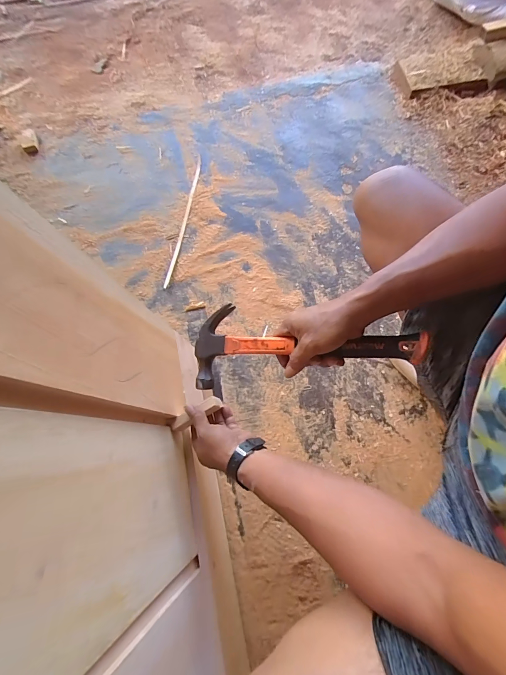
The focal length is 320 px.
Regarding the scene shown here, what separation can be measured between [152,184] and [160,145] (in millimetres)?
152

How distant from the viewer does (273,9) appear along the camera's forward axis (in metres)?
1.326

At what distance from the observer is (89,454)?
325 mm

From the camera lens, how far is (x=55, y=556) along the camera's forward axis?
263mm

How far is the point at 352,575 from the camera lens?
1.046 feet

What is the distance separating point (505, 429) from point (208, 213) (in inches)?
35.00

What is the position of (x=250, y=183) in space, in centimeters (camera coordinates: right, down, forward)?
(-0.9, -48.5, 98.0)

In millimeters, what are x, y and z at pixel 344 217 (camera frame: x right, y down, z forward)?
(266, -354, 918)

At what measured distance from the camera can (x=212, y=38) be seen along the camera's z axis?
123.6cm

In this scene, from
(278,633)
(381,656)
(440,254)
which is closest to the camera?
(381,656)

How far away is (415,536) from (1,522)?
33.3 cm

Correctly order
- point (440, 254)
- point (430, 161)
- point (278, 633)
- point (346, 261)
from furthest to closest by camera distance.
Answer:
point (430, 161) → point (346, 261) → point (278, 633) → point (440, 254)

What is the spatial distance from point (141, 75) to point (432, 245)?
1.373 meters

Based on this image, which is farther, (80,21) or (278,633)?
(80,21)

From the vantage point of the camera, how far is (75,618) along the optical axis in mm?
268

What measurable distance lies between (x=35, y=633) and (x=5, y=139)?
140.7 centimetres

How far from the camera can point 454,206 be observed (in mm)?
448

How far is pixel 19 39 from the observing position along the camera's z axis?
132.4 centimetres

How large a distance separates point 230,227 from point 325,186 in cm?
32.6

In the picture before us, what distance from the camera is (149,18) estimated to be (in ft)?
4.271

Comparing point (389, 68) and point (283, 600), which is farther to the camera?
point (389, 68)

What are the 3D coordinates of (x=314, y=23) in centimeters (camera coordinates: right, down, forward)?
(26.3, -133.4, 128.5)

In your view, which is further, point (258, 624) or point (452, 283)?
point (258, 624)
